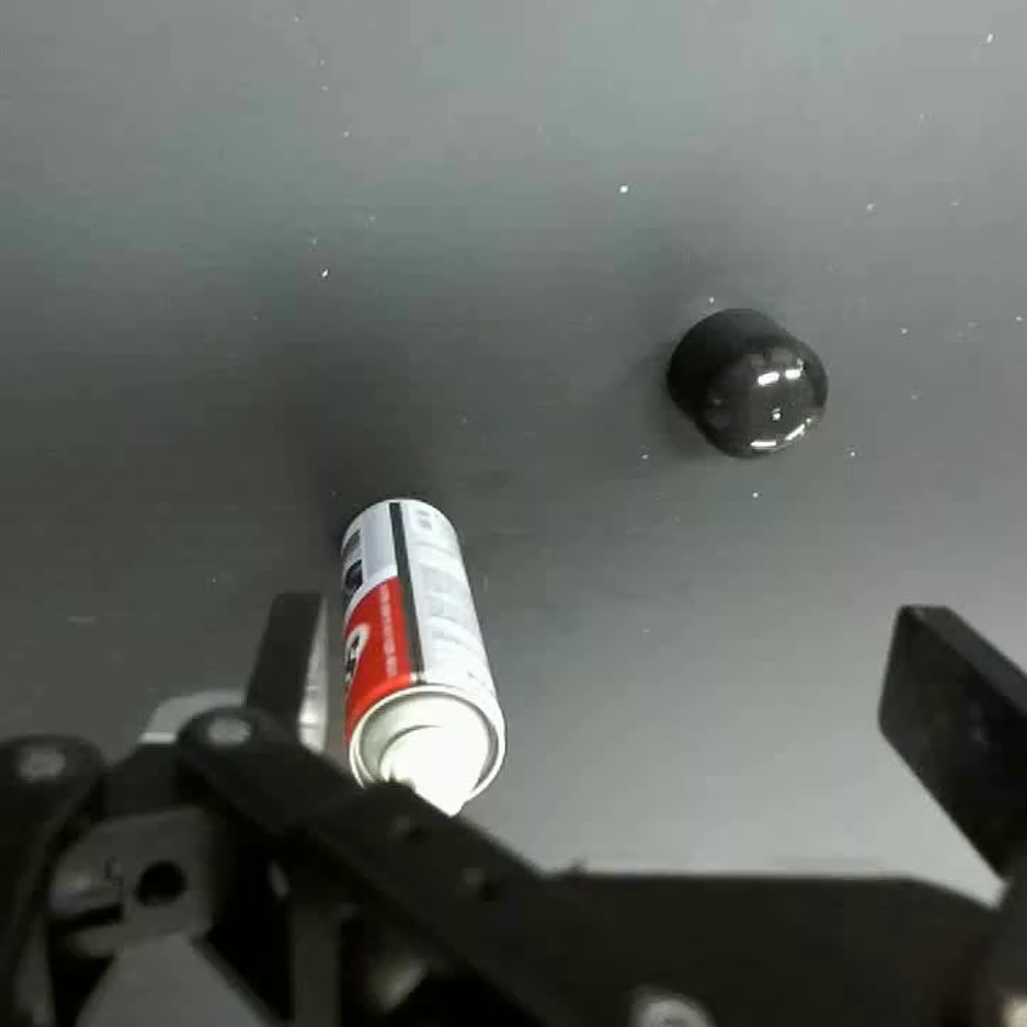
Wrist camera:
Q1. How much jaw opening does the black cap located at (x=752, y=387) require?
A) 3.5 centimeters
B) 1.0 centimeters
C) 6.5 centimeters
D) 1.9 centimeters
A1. C) 6.5 centimeters

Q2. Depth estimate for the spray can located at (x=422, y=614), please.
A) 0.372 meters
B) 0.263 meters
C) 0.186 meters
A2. A) 0.372 meters

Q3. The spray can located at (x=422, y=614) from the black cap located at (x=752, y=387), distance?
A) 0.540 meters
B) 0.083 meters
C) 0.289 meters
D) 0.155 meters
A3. D) 0.155 meters

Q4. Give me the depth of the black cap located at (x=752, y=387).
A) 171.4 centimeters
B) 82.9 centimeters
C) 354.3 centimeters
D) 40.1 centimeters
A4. D) 40.1 centimeters

